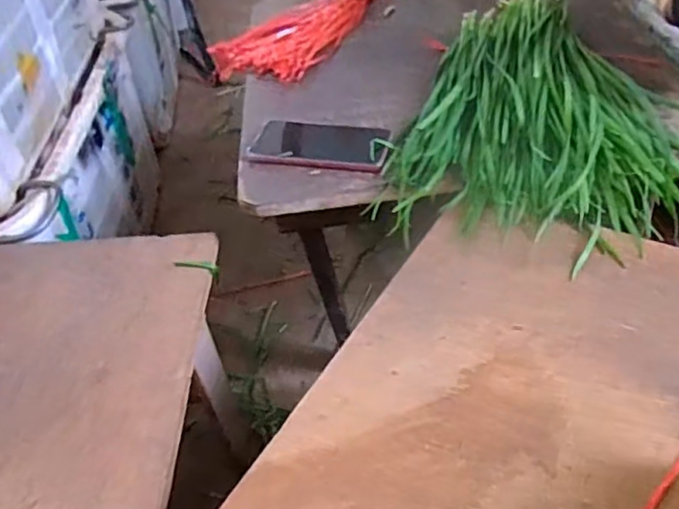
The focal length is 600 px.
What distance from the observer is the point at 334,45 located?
3.137 feet

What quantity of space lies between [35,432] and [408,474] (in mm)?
353

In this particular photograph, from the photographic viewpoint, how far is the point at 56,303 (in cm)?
70.8

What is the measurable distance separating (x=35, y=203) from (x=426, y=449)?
0.647 meters

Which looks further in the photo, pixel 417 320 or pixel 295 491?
pixel 417 320

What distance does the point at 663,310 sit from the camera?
1.710 feet

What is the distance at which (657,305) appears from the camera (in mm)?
526

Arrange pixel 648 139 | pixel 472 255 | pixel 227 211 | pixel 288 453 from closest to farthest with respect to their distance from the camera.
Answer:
pixel 288 453 < pixel 472 255 < pixel 648 139 < pixel 227 211

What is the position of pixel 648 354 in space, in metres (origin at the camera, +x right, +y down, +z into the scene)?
(0.268, 0.085, 0.485)

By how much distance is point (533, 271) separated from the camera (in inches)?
22.83

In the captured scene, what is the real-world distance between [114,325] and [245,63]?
1.541 feet

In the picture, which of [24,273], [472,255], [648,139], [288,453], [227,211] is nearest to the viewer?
[288,453]

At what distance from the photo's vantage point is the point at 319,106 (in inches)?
33.41

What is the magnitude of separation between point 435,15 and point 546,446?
805 millimetres

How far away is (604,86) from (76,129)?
0.771m

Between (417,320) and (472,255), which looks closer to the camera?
(417,320)

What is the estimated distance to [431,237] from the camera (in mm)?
638

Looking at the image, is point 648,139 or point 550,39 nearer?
point 648,139

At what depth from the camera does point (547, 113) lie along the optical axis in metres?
0.694

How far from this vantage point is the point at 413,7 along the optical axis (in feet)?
3.458

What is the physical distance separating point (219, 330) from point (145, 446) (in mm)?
544

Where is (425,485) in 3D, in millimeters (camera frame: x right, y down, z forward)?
(64, 172, 425)

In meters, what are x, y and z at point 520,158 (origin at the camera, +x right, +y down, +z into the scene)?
(0.206, -0.107, 0.670)
